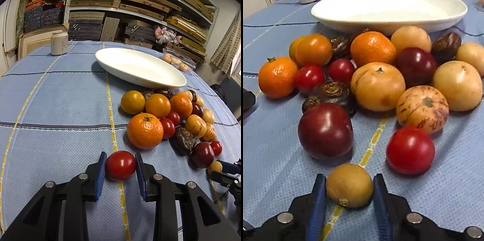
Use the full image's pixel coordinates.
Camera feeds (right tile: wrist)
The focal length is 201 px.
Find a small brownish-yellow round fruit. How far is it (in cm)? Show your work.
Pixel: (349, 189)
Endpoints: (348, 208), (351, 163)
Span in pixels = √((351 - 348)² + (208 - 163)²) = 45 px
Actual span ≈ 2.7 cm
Depth = focal length × actual span / span in pixels = 201 × 2.7 / 45 = 12.1 cm
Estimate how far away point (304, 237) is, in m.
0.07
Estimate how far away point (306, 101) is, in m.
0.17
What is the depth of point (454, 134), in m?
0.14
